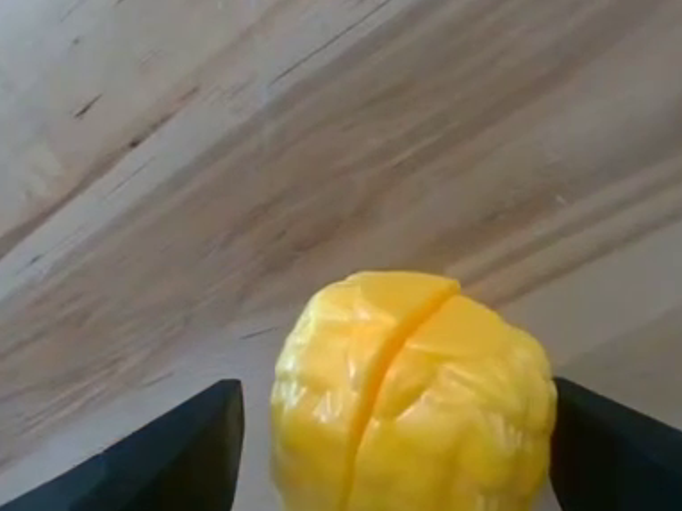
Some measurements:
the yellow produce at (413, 435) distance from fingertips: 30 millimeters.
